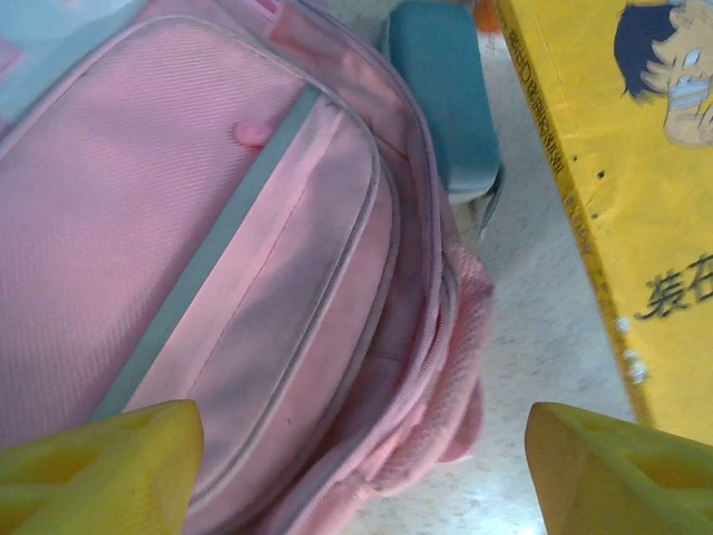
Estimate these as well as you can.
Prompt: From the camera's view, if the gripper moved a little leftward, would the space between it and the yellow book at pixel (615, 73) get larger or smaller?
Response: larger

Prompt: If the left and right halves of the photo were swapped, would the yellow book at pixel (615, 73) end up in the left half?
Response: yes

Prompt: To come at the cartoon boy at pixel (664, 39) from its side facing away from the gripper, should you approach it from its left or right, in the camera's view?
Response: right

